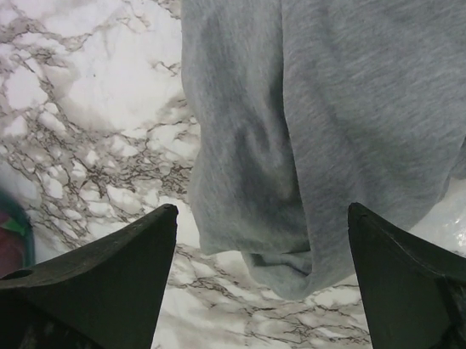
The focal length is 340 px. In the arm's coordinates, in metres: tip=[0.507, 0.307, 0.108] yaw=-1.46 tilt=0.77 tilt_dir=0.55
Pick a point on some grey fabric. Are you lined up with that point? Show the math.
Grey fabric: pixel (337, 76)
Spot straight below the gripper: (286, 193)
Error right in the image ≈ 0.028 m
Error up in the image ≈ 0.059 m
Image right, in the arm's axes = (cos(yaw), sin(yaw)) = (cos(-1.46), sin(-1.46)) = (0.111, -0.994)
Image up, in the arm's axes = (-sin(yaw), cos(yaw)) = (0.994, 0.111)
Move = error right * image right + error up * image up = 0.028 * (0.111, -0.994) + 0.059 * (0.994, 0.111) = (0.062, -0.021) m
New position = tip + move = (0.507, 0.307) + (0.062, -0.021) = (0.569, 0.286) m
Length of the move = sqrt(0.062^2 + (-0.021)^2) = 0.065 m
Lined up (within 0.02 m)? 0.065 >= 0.02, so no
